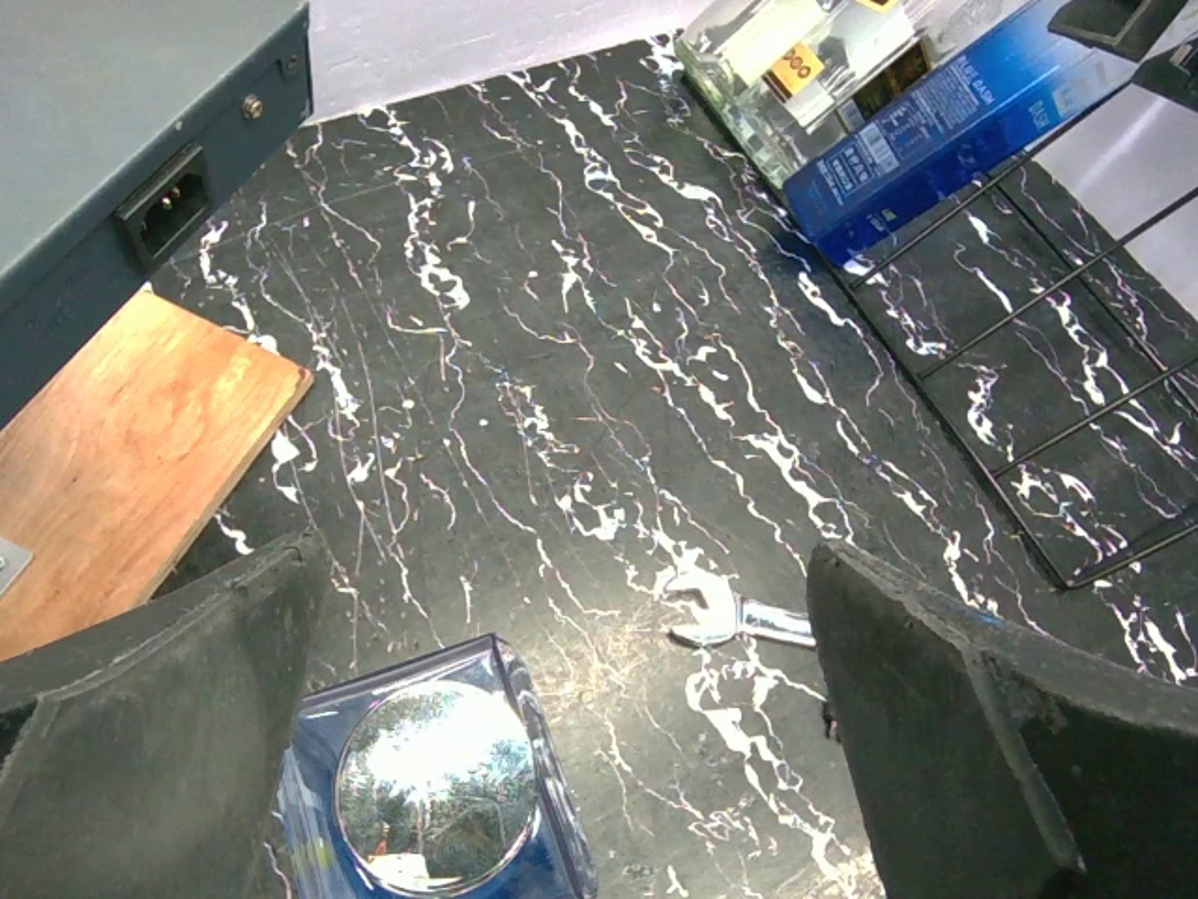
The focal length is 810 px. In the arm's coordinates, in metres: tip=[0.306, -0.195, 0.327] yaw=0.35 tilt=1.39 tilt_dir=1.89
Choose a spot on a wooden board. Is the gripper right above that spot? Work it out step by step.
Wooden board: pixel (103, 476)
Going straight down, the gripper lands at: (482, 780)
Gap right in the image ≈ -0.221 m
Gap up in the image ≈ 0.153 m
Image right, in the arm's axes = (cos(yaw), sin(yaw)) = (cos(0.35), sin(0.35)) = (0.939, 0.343)
Image up, in the arm's axes = (-sin(yaw), cos(yaw)) = (-0.343, 0.939)
Move = gap right · image right + gap up · image up = -0.221 · (0.939, 0.343) + 0.153 · (-0.343, 0.939) = (-0.260, 0.068) m
New position = tip + move = (0.306, -0.195) + (-0.260, 0.068) = (0.046, -0.127) m
Length of the move = √((-0.260)² + 0.068²) = 0.269 m
Lined up (within 0.02 m)? 0.269 ≥ 0.02, so no
